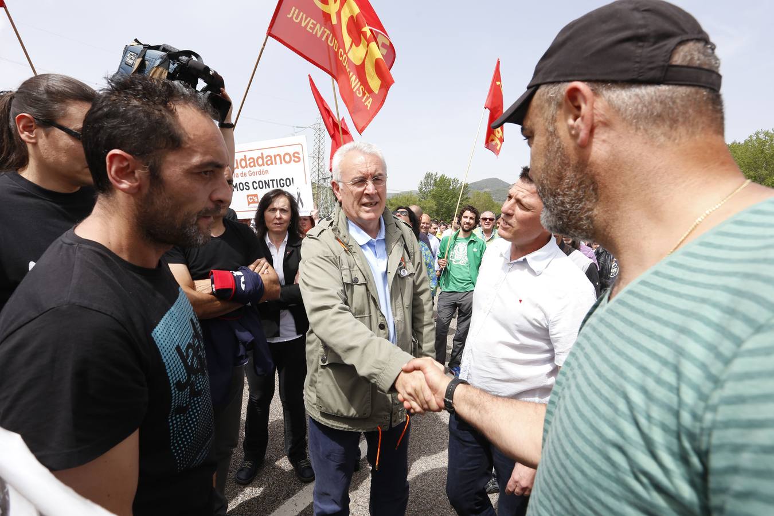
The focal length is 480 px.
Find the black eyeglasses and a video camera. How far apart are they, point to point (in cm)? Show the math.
Black eyeglasses: at (59, 128), depth ≈ 136.9 cm
Video camera: at (176, 70), depth ≈ 162.0 cm
Offset in the image plane ≈ 34.0 cm
Depth offset = 162.0 - 136.9 = 25.1 cm
Total distance = √(offset in the image plane² + depth offset²) = √(34.0² + 25.1²) = 42.3 cm
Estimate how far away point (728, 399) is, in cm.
57.2
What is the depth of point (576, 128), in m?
0.83
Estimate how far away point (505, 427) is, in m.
1.06
